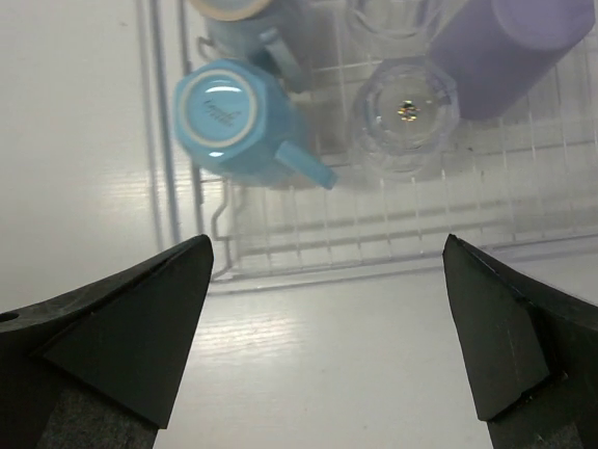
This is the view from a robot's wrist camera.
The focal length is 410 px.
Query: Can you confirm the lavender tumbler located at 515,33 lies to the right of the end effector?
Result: yes
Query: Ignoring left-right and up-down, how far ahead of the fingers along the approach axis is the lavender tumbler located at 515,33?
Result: 12.9 cm
